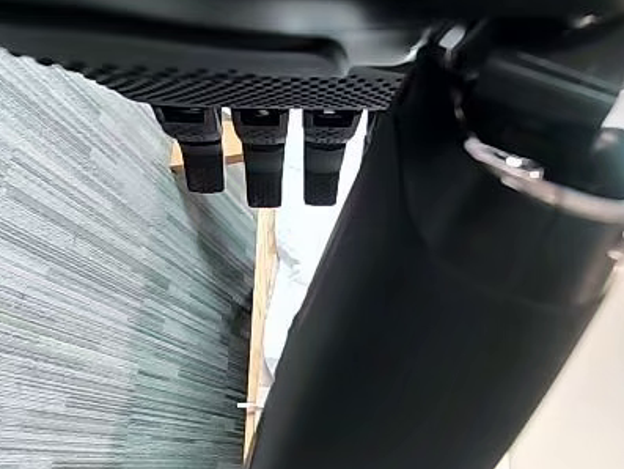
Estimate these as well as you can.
what's the real distance the point at [0, 339] to the point at [415, 251]
(in millimetres)
=> Close to 894 mm.
Of the point at [184, 376] and the point at [110, 417], which is a longer way from the camera?
=> Farther: the point at [184, 376]
How much farther into the scene does the point at [0, 339] lie than the point at [415, 251], in millimetres?
=> About 712 mm.
How far into the scene is the point at [411, 73], counting from the camera, in millimetres?
=> The point at [411, 73] sits about 63 mm away.
